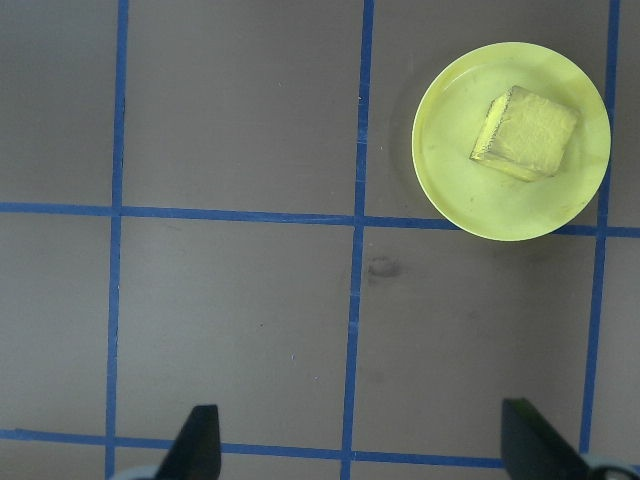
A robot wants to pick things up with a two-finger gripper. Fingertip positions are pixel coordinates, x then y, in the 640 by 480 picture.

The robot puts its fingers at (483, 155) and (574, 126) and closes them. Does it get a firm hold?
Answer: No

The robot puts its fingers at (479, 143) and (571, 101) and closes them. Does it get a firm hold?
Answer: No

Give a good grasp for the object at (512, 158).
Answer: [[488, 176], [537, 92]]

